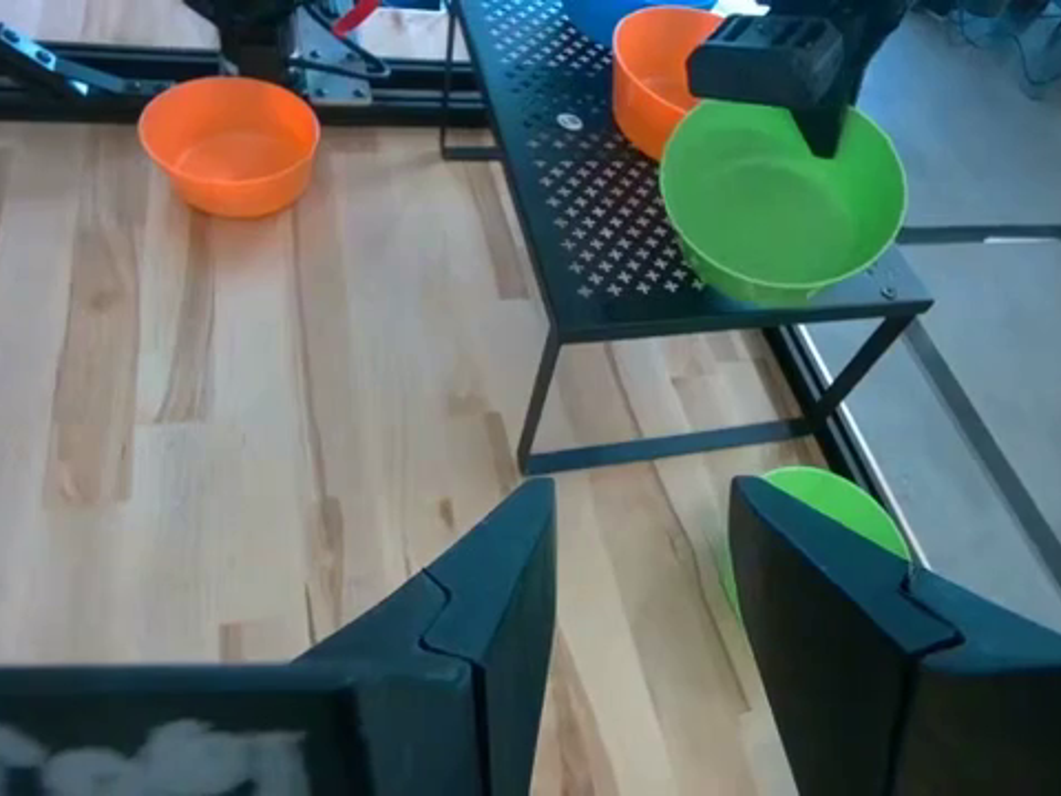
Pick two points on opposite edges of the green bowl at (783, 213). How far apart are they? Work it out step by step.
Physical size ≈ 11.9 cm
Edge pixels: (664, 199), (905, 211)
Apparent size = √((905 − 664)² + (211 − 199)²) = 241 px
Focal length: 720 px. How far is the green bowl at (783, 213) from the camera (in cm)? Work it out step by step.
Distance from the camera = focal length × physical size / apparent size = 720 × 11.9 / 241 = 35.6 cm
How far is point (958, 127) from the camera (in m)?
2.664
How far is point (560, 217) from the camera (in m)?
0.386
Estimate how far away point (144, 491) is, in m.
0.404
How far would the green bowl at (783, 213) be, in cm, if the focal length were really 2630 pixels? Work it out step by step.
Distance from the camera = focal length × physical size / apparent size = 2630 × 11.9 / 241 = 129.9 cm
